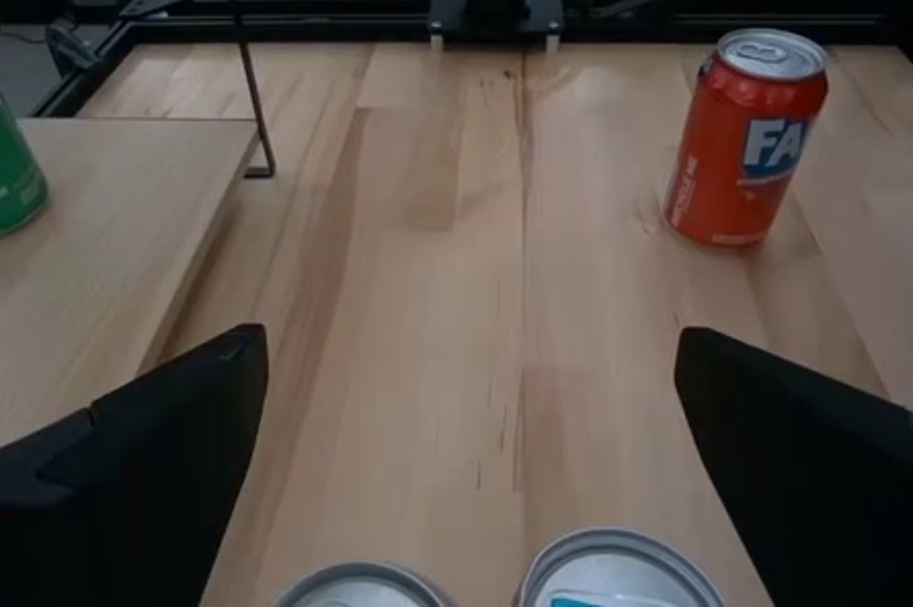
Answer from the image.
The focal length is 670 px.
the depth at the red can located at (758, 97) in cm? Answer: 34.3cm
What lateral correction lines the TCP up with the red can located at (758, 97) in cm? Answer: 16.5cm right
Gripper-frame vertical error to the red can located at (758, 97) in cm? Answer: 1.0cm up
